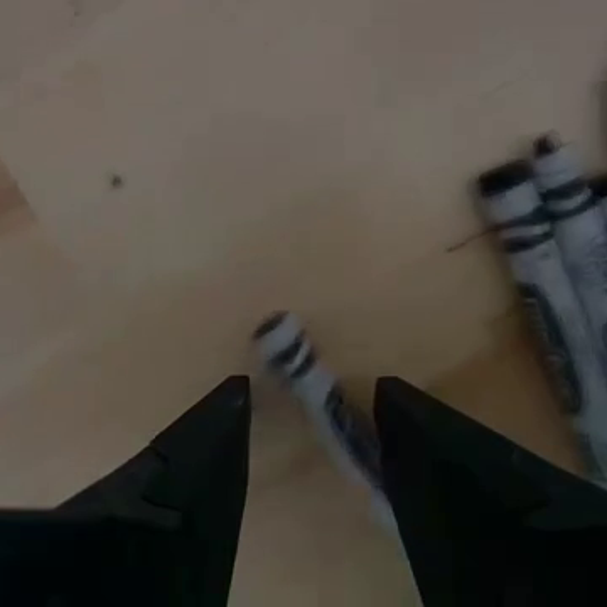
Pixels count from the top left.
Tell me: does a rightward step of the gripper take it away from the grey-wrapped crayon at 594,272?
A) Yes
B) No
B) No
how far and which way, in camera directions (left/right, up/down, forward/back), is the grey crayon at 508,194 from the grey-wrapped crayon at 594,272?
Left: 0.6 inches, up: 0.5 inches, back: 0.0 inches
